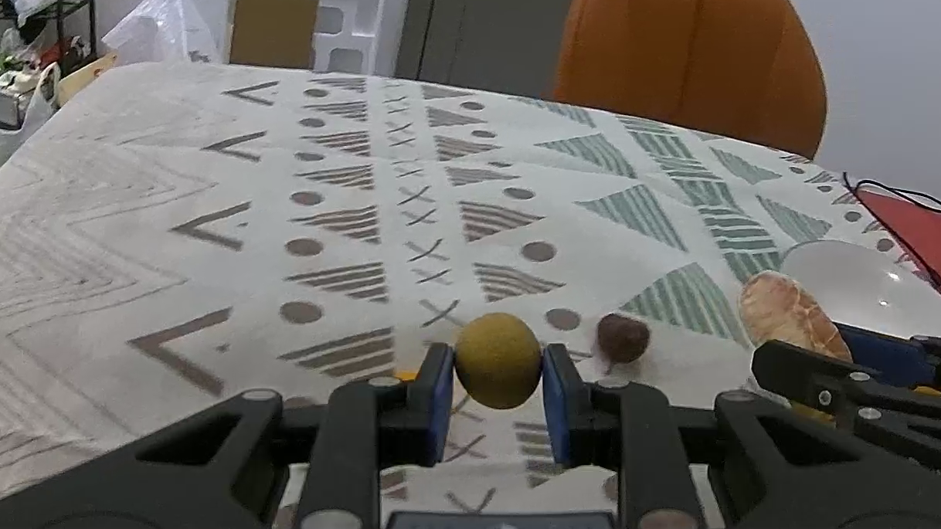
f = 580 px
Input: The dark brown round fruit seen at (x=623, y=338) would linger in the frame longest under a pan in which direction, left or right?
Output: Right
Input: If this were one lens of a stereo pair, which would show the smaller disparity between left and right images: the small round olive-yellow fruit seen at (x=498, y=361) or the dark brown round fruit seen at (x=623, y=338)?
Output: The dark brown round fruit
